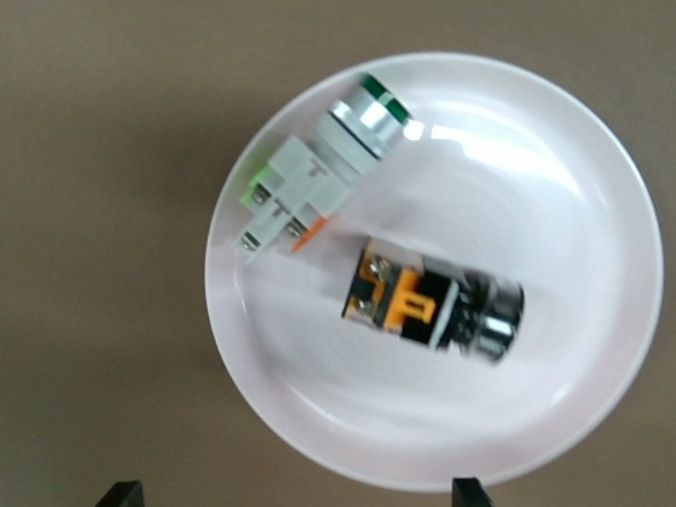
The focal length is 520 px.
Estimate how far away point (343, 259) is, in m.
0.234
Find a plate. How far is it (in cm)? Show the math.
Location: (508, 181)
Edges: (205, 272), (661, 272)
Apparent size = 661 - 205 = 456 px
Actual size ~ 18.7 cm
Distance = focal length * actual size / apparent size = 520 * 18.7 / 456 = 21.3 cm
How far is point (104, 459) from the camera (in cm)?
28.3
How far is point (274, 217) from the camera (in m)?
0.198
